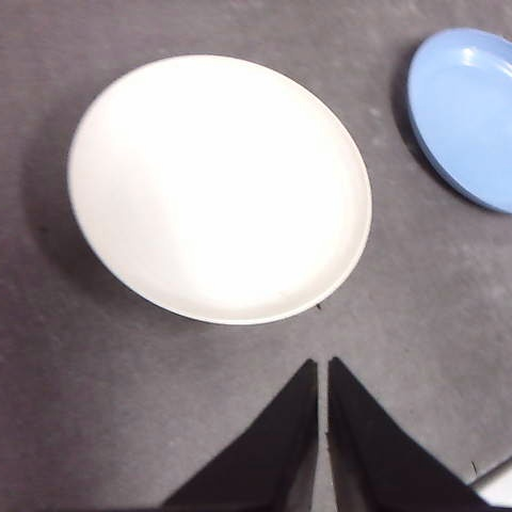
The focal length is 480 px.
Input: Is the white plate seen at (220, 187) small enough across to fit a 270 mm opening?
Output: Yes.
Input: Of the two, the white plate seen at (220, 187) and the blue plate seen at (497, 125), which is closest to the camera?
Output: white plate
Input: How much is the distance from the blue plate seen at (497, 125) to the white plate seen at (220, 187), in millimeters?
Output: 289
